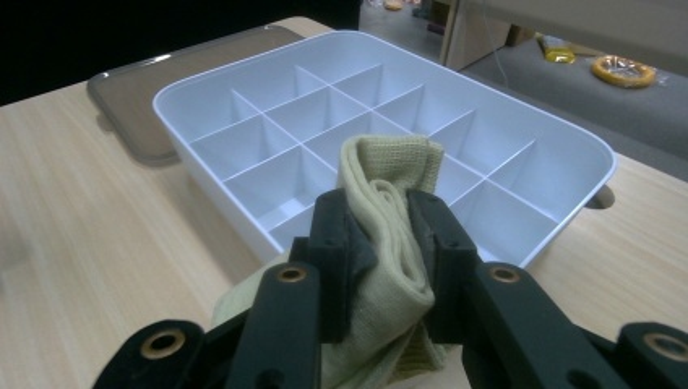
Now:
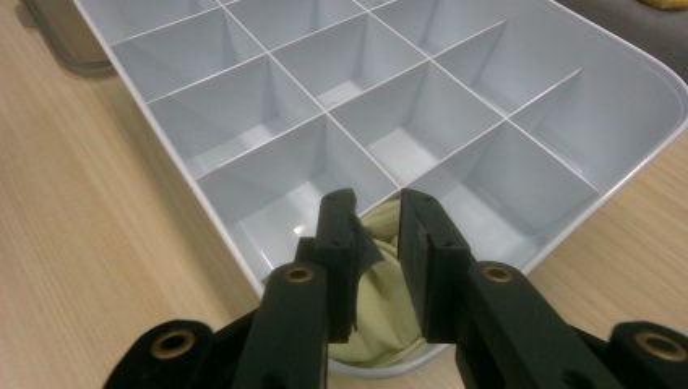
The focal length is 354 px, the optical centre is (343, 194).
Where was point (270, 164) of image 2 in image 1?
[308, 221]
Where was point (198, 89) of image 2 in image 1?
[252, 170]
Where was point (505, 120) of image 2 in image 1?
[484, 179]
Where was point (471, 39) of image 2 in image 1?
[451, 124]
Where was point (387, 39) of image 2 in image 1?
[388, 127]
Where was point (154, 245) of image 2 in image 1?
[214, 293]
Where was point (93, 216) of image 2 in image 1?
[162, 273]
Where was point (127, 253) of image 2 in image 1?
[192, 301]
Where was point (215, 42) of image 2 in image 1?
[256, 136]
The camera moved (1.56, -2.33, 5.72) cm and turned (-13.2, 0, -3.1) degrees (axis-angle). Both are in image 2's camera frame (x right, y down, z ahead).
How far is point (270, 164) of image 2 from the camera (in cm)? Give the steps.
Match in image 1: (308, 221)
Lens distortion: small
Corrected for the turn = (308, 221) rotated by (13.2, 0, 3.1) degrees = (308, 137)
Disparity in x = 308 - 270 = 38 px
Pixels from centre = 308 - 343 = -35 px
Depth = (focal length * move right - pixels from centre * move ahead) / disparity = (354 * 1.56 - (-35) * 5.72) / 38 = (552.24 - (-200.2)) / 38 = 752.44 / 38 = 19.8 cm
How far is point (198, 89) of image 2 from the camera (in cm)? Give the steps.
Match in image 1: (252, 170)
Lens distortion: small
Corrected for the turn = (252, 170) rotated by (13.2, 0, 3.1) degrees = (252, 80)
Disparity in x = 252 - 198 = 54 px
Pixels from centre = 252 - 343 = -91 px
Depth = (focal length * move right - pixels from centre * move ahead) / disparity = (354 * 1.56 - (-91) * 5.72) / 54 = (552.24 - (-520.52)) / 54 = 1072.76 / 54 = 19.9 cm
